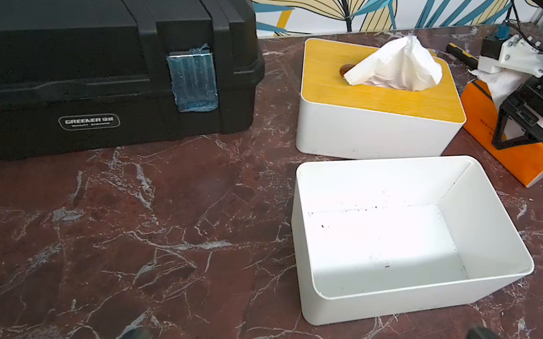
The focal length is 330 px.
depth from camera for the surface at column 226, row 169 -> 0.442 m
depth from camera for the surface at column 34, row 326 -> 0.334 m
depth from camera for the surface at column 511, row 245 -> 0.311 m
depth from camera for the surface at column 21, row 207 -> 0.402 m
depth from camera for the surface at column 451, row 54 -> 0.622 m
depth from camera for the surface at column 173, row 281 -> 0.359 m
